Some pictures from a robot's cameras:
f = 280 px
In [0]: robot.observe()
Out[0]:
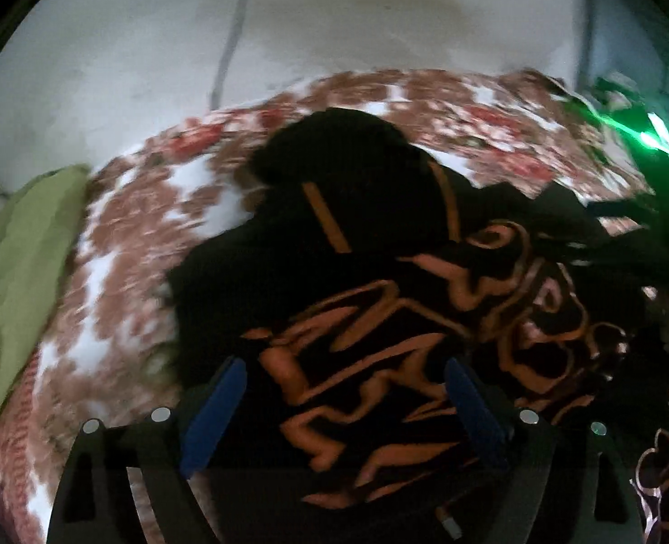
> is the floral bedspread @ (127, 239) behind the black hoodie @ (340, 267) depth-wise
yes
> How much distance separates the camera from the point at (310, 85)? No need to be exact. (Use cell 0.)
About 0.54 metres.
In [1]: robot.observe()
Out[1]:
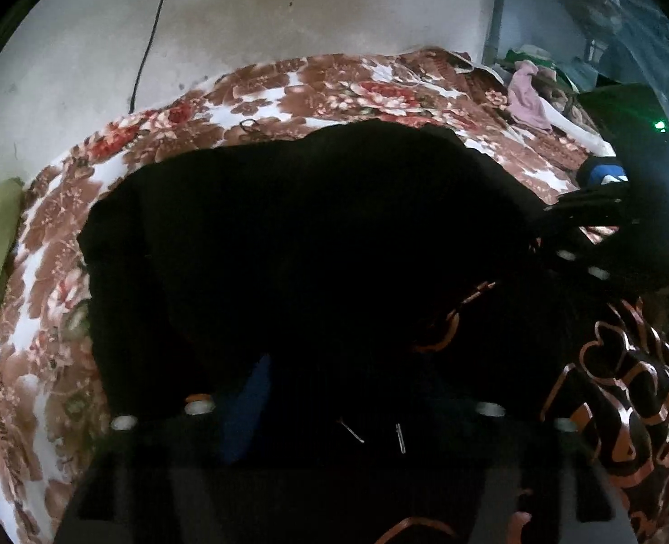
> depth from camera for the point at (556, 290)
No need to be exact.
0.19 metres from the camera.
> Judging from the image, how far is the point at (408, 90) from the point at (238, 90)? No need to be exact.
About 0.44 metres.
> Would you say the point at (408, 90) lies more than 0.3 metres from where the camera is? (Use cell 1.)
yes
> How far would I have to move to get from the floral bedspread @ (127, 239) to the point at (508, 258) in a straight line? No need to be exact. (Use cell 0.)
Somewhere around 0.49 metres.
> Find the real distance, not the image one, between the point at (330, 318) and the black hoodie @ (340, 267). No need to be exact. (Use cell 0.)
Around 0.06 metres, point to point.
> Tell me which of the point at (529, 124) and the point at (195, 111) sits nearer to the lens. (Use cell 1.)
Looks like the point at (195, 111).
